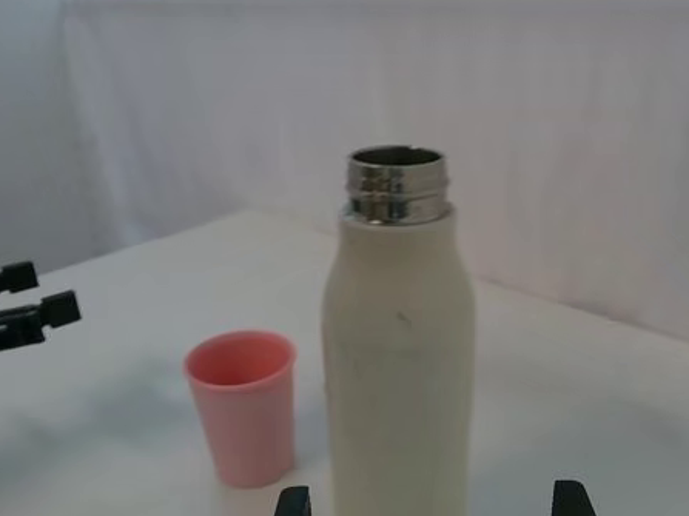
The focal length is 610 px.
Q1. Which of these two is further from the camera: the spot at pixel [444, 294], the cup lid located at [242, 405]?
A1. cup lid located at [242, 405]

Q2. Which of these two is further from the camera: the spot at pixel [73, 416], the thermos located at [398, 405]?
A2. spot at pixel [73, 416]

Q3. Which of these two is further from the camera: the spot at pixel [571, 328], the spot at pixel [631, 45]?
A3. spot at pixel [571, 328]

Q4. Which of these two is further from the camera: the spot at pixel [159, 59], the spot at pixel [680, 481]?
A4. spot at pixel [159, 59]

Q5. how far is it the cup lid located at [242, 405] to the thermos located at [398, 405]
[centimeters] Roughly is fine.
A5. 13

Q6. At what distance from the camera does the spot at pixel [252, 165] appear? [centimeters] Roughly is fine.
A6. 86

